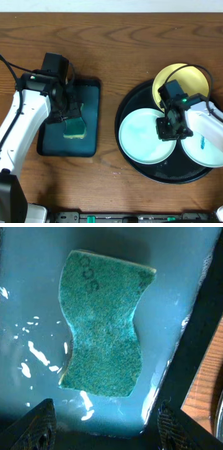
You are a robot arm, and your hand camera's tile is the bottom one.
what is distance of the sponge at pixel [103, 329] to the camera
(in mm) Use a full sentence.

From where the picture was taken, the sponge at pixel [103, 329] is about 172 mm away.

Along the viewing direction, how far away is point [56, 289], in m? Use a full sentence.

The estimated depth of point [56, 289] from the camera is 0.17 m.

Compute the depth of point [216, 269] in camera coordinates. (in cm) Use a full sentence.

Relative to the camera, point [216, 269] sits at a depth of 18 cm.

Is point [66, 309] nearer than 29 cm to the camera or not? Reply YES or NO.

YES

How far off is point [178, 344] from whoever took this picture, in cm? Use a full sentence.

From where the picture was taken, point [178, 344] is about 21 cm away.

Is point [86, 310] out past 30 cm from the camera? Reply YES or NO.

NO

